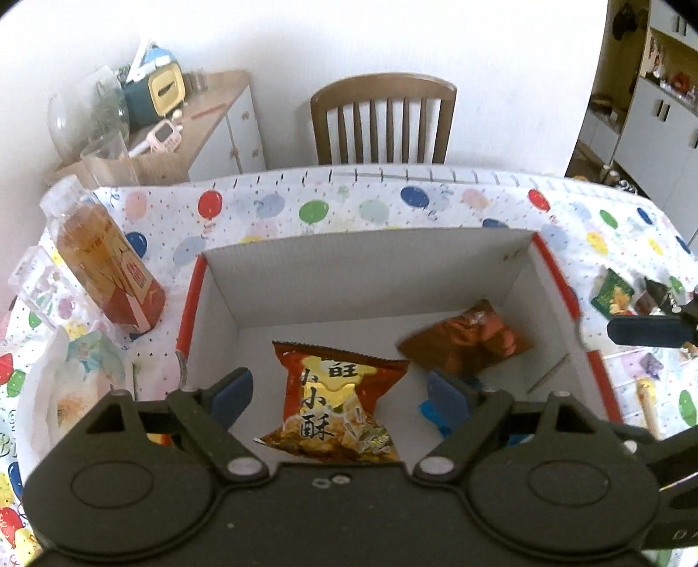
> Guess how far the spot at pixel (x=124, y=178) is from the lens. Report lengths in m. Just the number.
0.416
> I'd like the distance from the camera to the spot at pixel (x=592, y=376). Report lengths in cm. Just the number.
16.5
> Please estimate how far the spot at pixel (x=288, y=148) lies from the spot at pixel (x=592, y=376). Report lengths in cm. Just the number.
113.6
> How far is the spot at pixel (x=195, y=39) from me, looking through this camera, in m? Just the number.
0.699
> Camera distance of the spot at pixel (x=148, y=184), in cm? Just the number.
47.5
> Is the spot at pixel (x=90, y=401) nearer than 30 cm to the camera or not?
yep
